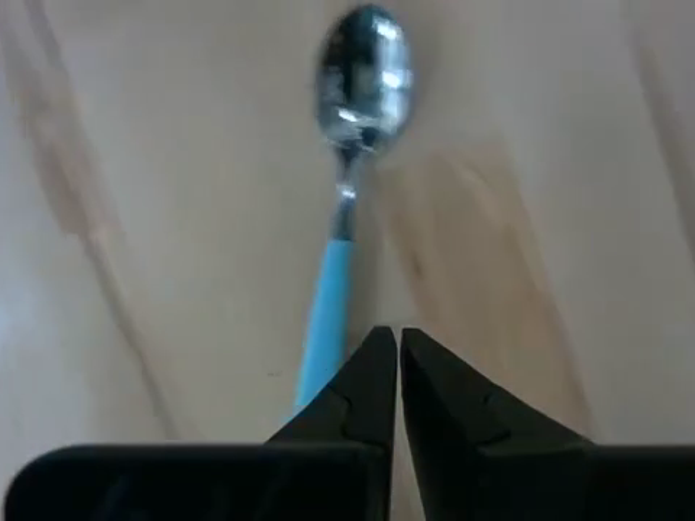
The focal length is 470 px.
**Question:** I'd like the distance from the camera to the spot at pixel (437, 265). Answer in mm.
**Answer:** Approximately 155 mm.

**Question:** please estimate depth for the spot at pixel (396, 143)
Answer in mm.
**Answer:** Approximately 152 mm.

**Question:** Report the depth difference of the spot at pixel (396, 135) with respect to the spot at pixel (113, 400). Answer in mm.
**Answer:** Approximately -23 mm.

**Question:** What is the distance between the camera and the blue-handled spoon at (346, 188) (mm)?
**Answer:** Approximately 155 mm.

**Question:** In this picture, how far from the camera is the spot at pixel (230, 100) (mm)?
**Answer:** Approximately 157 mm.

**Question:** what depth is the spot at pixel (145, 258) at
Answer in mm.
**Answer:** Approximately 167 mm.

